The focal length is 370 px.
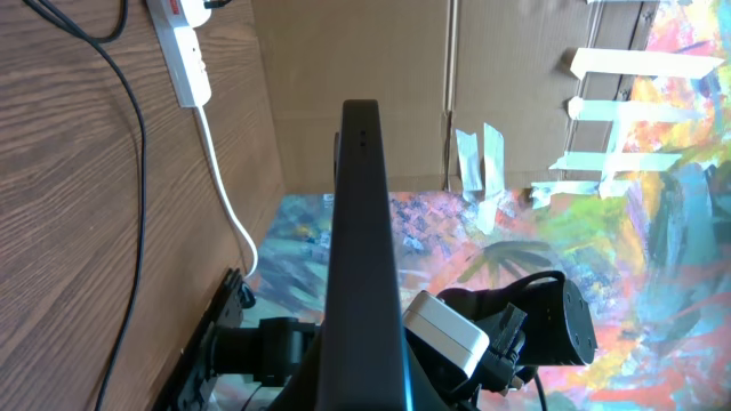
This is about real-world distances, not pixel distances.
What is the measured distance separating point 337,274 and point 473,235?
3.511ft

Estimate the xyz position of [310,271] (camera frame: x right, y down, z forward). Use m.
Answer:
(-0.178, 0.205, 1.171)

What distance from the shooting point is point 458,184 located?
99.6 centimetres

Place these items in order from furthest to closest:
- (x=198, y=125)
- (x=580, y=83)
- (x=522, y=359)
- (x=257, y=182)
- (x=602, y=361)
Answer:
(x=602, y=361) → (x=580, y=83) → (x=257, y=182) → (x=198, y=125) → (x=522, y=359)

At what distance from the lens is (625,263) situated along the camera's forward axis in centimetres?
112.8

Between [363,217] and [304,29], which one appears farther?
[304,29]

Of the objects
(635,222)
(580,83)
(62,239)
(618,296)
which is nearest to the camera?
(62,239)

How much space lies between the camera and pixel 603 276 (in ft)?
3.794

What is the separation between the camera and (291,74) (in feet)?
2.869

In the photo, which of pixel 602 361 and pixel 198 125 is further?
pixel 602 361

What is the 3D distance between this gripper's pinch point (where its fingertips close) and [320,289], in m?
1.146

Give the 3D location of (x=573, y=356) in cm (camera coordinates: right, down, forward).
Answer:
(13.3, 9.7, 23.6)

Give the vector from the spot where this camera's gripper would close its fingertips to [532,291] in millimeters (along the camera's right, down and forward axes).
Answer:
(118, 27, 166)

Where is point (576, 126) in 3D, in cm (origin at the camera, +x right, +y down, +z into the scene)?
(51.8, -19.8, 91.2)

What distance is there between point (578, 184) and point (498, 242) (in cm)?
26.8

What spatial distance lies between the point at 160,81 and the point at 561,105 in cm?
84.5

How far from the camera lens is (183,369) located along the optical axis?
0.468 metres

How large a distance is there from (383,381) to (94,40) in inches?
17.22

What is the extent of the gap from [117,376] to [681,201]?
1.314 meters

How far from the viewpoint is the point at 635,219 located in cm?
105.3

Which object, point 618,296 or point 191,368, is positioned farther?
point 618,296

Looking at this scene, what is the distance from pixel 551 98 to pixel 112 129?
0.879 meters

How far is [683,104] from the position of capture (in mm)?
891

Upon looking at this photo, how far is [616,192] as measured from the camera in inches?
39.76

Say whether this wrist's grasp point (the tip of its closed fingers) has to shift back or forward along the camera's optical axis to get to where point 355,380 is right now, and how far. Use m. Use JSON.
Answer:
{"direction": "back", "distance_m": 0.032}

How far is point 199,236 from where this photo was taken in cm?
55.0

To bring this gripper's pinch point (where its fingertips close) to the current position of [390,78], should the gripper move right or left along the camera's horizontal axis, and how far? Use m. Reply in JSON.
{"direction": "right", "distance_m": 0.056}
